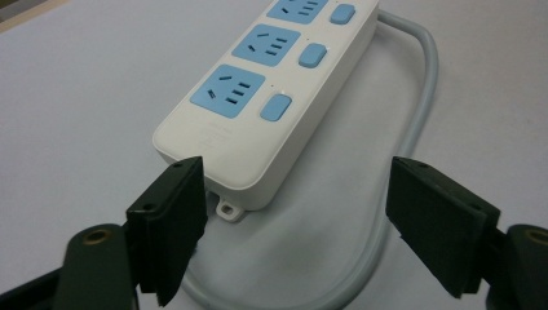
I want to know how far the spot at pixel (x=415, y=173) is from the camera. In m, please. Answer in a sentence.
From the viewpoint of this photo, the spot at pixel (x=415, y=173) is 0.083m away.
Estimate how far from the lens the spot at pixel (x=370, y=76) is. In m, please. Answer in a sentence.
The camera's distance to the spot at pixel (x=370, y=76) comes out to 0.187m.
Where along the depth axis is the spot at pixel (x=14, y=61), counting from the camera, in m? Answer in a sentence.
The estimated depth of the spot at pixel (x=14, y=61) from the camera is 0.274m.
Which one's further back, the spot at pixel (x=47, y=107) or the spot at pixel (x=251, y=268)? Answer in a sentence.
For the spot at pixel (x=47, y=107) versus the spot at pixel (x=251, y=268), the deeper object is the spot at pixel (x=47, y=107).
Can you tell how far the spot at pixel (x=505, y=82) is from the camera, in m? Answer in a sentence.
The distance between the lens and the spot at pixel (x=505, y=82) is 0.168m.
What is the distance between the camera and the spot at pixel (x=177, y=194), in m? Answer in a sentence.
From the viewpoint of this photo, the spot at pixel (x=177, y=194) is 0.075m away.
